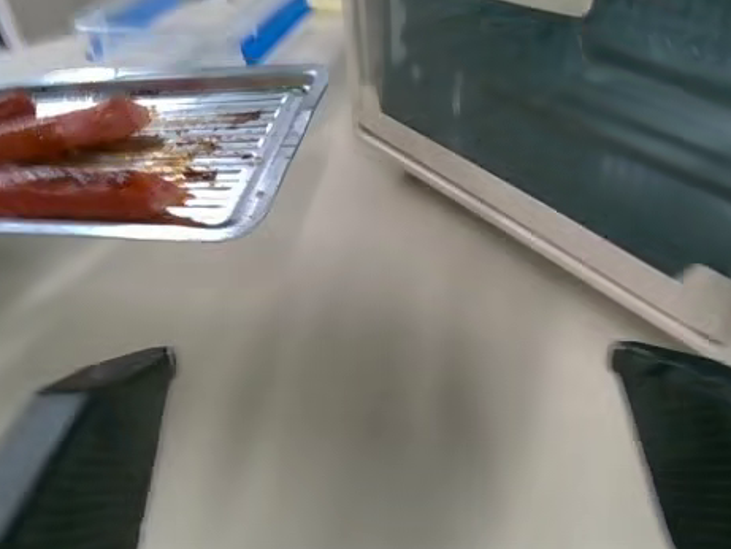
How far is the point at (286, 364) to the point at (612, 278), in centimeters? It's about 15.5 cm.
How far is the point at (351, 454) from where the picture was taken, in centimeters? The camera is 24.9 cm from the point at (351, 454).
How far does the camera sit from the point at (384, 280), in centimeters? It's about 34.0 cm away.
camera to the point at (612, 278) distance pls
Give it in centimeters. Close to 28.2 cm.
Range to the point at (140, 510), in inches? Depth: 3.3 in.
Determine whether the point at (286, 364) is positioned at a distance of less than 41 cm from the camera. Yep.
